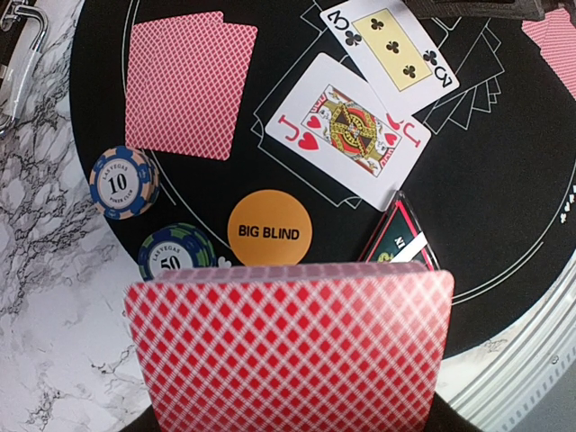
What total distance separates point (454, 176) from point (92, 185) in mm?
226

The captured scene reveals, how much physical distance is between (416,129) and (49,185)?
9.95 inches

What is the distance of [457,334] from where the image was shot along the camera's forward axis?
197 mm

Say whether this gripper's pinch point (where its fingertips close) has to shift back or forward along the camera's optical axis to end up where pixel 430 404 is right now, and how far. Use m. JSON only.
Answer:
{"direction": "back", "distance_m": 0.037}

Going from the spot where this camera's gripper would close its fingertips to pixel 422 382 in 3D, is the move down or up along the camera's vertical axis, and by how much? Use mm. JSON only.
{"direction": "up", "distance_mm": 19}

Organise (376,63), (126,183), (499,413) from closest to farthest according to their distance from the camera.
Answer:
(126,183)
(376,63)
(499,413)

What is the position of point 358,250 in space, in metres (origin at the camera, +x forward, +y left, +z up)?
(0.183, -0.040, -0.017)

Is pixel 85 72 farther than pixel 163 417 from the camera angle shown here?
Yes

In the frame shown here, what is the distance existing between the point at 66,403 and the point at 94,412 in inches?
1.27

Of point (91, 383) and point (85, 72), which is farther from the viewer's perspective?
point (91, 383)

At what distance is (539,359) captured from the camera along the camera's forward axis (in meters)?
0.216

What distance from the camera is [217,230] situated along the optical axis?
0.577ft

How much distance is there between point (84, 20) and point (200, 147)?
0.472 feet

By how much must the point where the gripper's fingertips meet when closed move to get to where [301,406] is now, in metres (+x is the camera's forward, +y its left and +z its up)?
(-0.039, -0.001, 0.016)

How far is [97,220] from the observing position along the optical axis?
0.172 metres

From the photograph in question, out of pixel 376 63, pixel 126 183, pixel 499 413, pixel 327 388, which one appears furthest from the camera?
pixel 499 413

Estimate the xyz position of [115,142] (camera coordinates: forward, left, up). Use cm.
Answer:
(16.5, 11.2, 5.0)

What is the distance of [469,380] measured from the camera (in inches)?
8.18

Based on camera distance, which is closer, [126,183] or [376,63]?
[126,183]

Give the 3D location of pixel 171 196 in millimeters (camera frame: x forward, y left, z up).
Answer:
(172, 73, 15)

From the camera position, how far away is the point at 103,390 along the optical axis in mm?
186

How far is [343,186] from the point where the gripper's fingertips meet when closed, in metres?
0.116

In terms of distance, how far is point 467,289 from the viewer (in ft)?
0.634

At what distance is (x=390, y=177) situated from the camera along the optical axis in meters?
0.179

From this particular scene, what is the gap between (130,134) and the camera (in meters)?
0.165

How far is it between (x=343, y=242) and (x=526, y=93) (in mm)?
195

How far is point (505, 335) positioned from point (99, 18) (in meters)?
0.405
